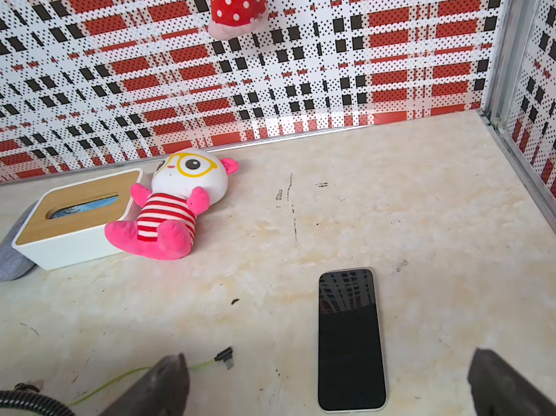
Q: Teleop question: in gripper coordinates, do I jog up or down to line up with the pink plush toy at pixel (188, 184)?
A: down
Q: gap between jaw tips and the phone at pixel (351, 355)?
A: roughly 271 mm
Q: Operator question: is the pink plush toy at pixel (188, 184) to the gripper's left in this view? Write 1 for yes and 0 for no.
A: 1
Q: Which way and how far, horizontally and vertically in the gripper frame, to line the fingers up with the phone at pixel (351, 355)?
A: 27 mm to the right, 205 mm down
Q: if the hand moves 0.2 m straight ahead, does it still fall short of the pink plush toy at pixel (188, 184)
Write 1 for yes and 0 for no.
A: 1
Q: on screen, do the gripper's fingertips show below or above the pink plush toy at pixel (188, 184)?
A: below
